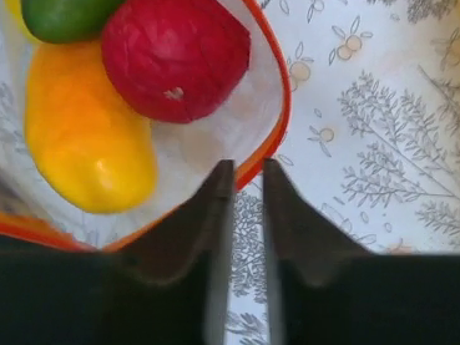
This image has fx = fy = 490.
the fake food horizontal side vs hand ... Left
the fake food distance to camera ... 8 inches
